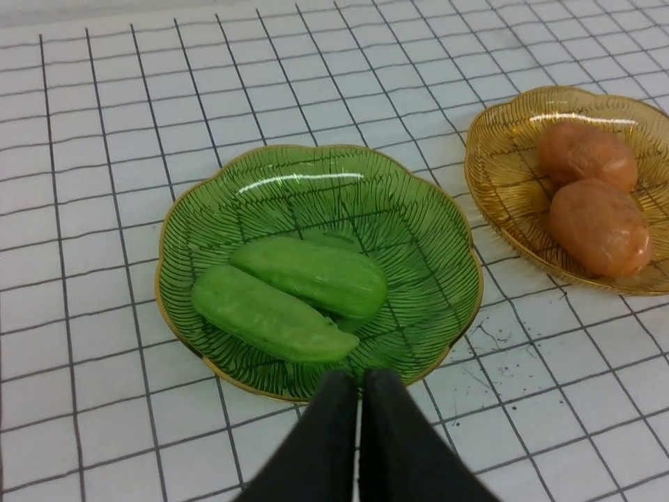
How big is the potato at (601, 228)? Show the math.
True size ≈ 9.0 cm
Edge pixels: (563, 187), (640, 269)
Size in pixels = √((640 − 563)² + (269 − 187)²) = 112 px
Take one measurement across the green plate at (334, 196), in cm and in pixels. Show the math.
True size ≈ 24.4 cm
Edge pixels: (157, 295), (471, 243)
Size in pixels = √((471 − 157)² + (295 − 243)²) = 318 px
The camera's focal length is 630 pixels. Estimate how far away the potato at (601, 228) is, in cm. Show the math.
Depth = focal length × true size ÷ size in pixels = 630 × 9.0 ÷ 112 = 50.6 cm
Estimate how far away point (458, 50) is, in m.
0.730
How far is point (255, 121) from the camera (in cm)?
62.7
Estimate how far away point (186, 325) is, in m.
0.452
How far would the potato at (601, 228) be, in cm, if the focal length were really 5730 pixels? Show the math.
Depth = focal length × true size ÷ size in pixels = 5730 × 9.0 ÷ 112 = 460.4 cm
